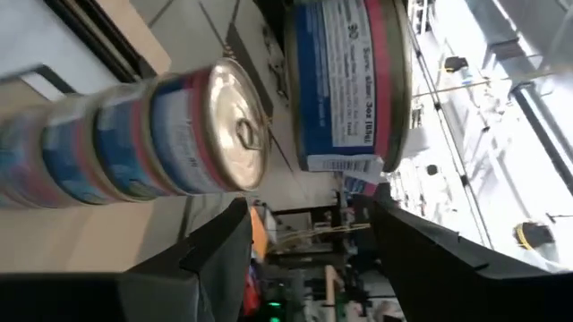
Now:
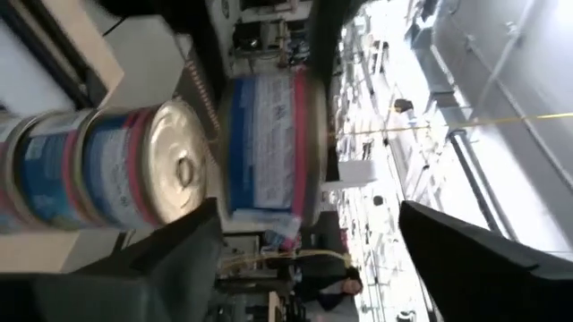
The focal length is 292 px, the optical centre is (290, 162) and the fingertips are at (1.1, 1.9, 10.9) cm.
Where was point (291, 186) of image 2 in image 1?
[372, 118]
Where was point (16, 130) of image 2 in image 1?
[88, 105]
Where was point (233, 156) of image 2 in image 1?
[304, 91]
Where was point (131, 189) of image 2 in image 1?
[198, 151]
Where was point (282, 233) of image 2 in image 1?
[363, 179]
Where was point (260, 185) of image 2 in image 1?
[339, 119]
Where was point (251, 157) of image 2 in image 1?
[325, 88]
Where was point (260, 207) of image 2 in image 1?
[339, 147]
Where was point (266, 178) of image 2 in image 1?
[344, 110]
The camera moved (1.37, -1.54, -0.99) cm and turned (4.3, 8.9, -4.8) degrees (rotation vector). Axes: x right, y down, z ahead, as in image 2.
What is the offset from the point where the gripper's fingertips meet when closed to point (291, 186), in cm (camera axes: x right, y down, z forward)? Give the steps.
In image 1: (372, 118)
Lens distortion: small
With the camera's turn undone = (372, 118) rotated by (-4.3, -8.9, 4.8) degrees = (327, 146)
Disparity in y = 146 - 186 = -40 px
Pixels from centre = 146 - 162 = -16 px
Depth = (focal length * move down - pixels from centre * move ahead) / disparity = (292 * (-1.54) - (-16) * (-0.99)) / (-40) = (-449.68 - 15.84) / (-40) = -465.52 / (-40) = 11.6 cm
Right of the camera = (x - centre x) * depth / focal length = (291 - 290) * 11.6 / 292 = 0.0 cm
Down from the camera = (y - centre y) * depth / focal length = (186 - 162) * 11.6 / 292 = 1.0 cm
Offset = (right, down, depth) - fingertips = (0.0, 1.0, 11.6) - (1.1, 1.9, 10.9) = (-1.1, -0.9, 0.7) cm
Between the fingers? maybe
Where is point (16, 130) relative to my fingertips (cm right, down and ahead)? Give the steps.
In image 1: (88, 105)
Lens distortion: small
With the camera's turn undone = (88, 105) rotated by (-4.3, -8.9, 4.8) degrees = (22, 101)
Disparity in y = 101 - 130 = -29 px
Pixels from centre = 101 - 162 = -61 px
Depth = (focal length * move down - pixels from centre * move ahead) / disparity = (292 * (-1.54) - (-61) * (-0.99)) / (-29) = (-449.68 - 60.39) / (-29) = -510.07 / (-29) = 17.6 cm
Right of the camera: about -16.7 cm
Down from the camera: about -2.0 cm
Offset = (right, down, depth) - fingertips = (-16.7, -2.0, 17.6) - (1.1, 1.9, 10.9) = (-17.8, -3.9, 6.7) cm
Between the fingers? no
